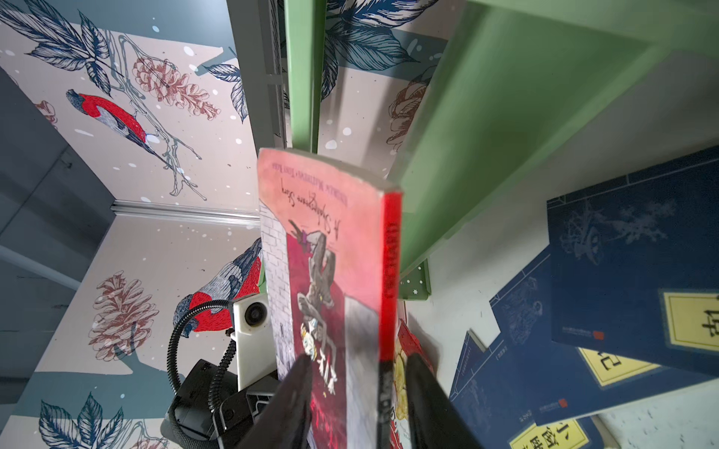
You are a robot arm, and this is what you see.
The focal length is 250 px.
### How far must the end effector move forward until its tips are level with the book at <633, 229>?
That'd be 108 mm.

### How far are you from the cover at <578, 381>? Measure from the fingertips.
Approximately 250 mm.

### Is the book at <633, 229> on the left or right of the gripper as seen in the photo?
The book at <633, 229>? right.

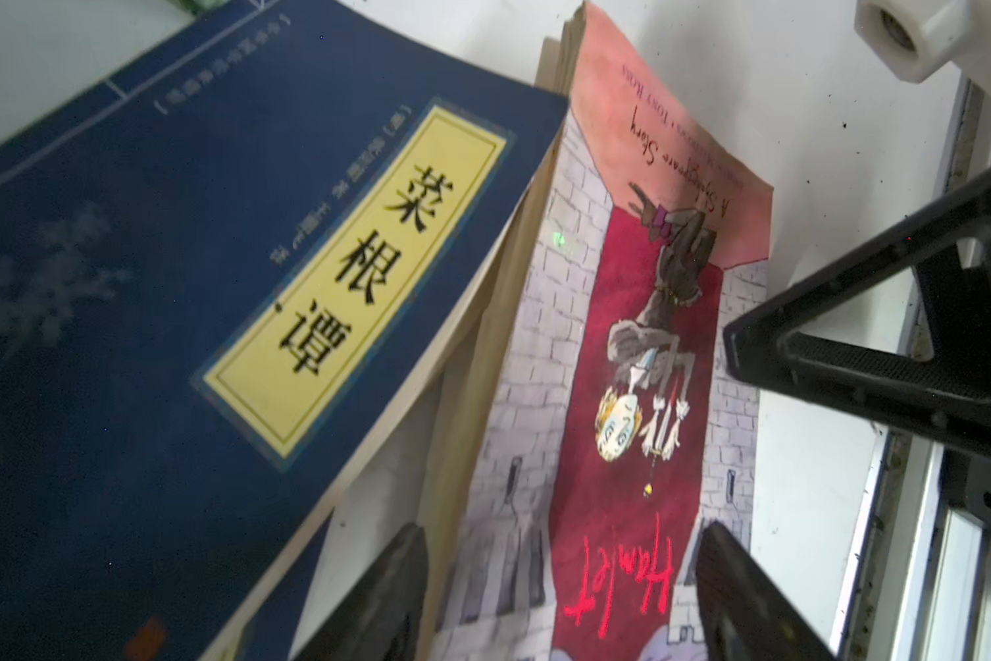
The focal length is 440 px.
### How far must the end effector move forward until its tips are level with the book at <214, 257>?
That'd be 48 mm.

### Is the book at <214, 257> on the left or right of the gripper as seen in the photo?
The book at <214, 257>? left.

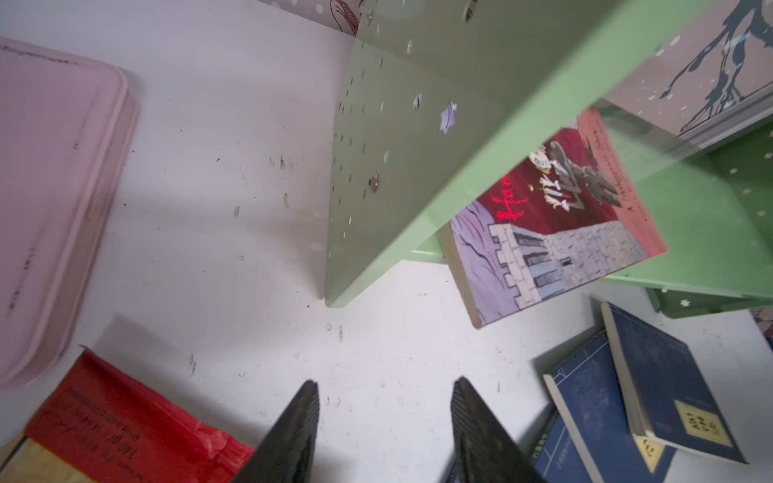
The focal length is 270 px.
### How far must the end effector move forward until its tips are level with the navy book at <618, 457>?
That'd be 76 mm.

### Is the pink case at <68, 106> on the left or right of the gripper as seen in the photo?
The pink case at <68, 106>? left.

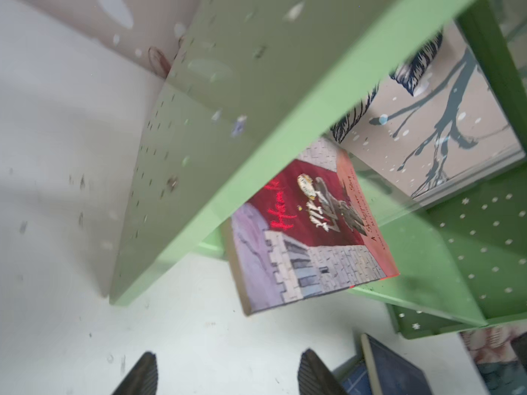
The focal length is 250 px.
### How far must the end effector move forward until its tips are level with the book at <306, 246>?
That'd be 77 mm.

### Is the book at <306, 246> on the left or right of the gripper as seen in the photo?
The book at <306, 246>? right.

